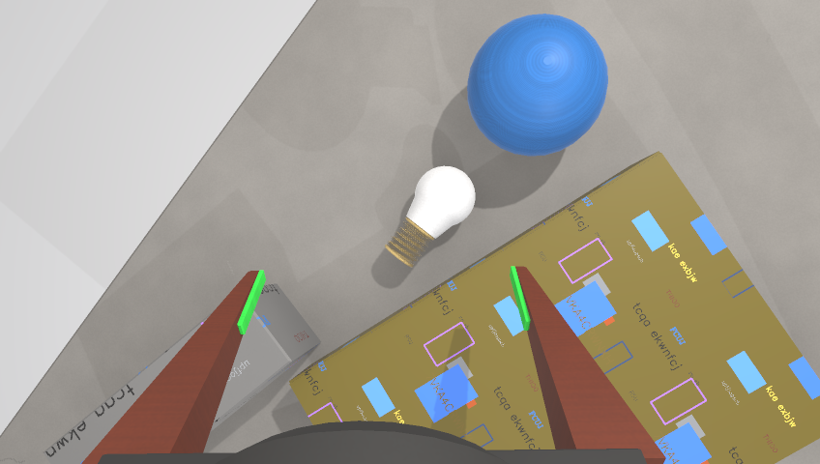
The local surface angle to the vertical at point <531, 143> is 21 degrees.
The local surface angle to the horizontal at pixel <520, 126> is 51 degrees.
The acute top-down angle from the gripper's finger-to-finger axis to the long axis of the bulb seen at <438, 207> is 51 degrees.
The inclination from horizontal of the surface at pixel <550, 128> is 50 degrees.
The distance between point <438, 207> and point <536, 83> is 0.063 m.
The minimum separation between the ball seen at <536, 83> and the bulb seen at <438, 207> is 0.018 m.
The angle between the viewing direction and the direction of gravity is 6 degrees.
